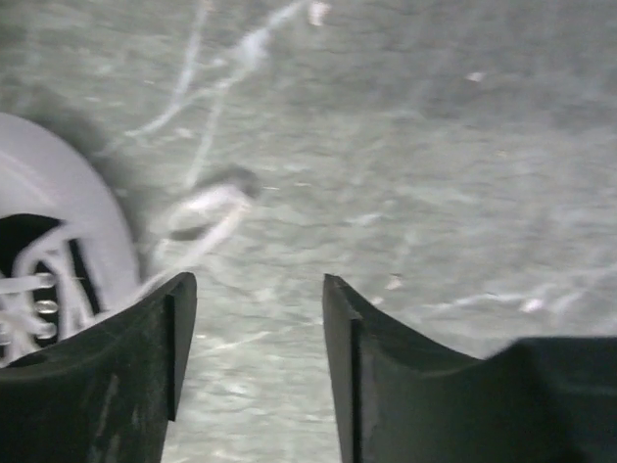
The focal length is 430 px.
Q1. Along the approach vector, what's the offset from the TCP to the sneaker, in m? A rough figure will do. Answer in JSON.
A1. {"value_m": 0.05}

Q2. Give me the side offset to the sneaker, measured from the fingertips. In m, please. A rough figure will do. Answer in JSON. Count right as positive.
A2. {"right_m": -0.11}

